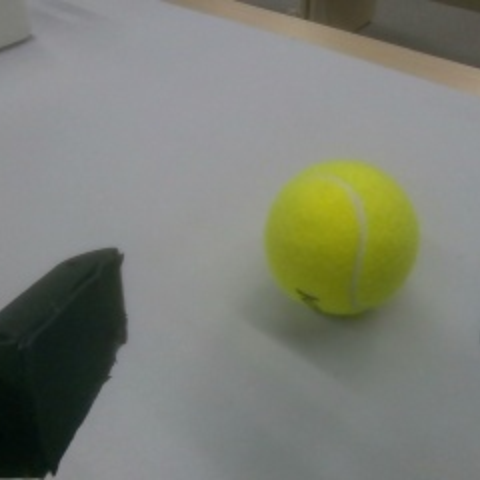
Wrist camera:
How wide do my fingers need to spread to hold the ball @ [343, 239]?
A: 4.0 cm
B: 10.3 cm
C: 6.4 cm
C: 6.4 cm
